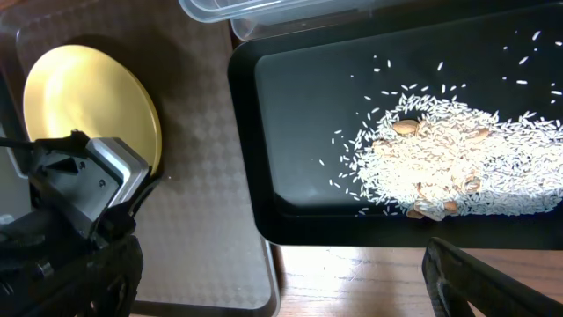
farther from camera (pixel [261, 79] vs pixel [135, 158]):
Pixel [261, 79].
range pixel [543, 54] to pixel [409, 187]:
139 millimetres.
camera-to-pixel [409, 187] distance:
262 millimetres.
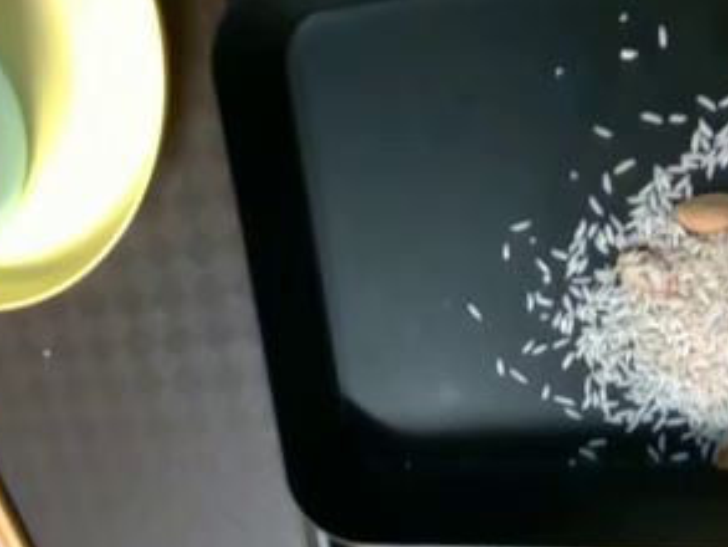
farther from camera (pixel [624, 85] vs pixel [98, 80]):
Pixel [98, 80].
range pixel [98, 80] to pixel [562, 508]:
224 millimetres.
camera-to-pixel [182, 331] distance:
314 millimetres.
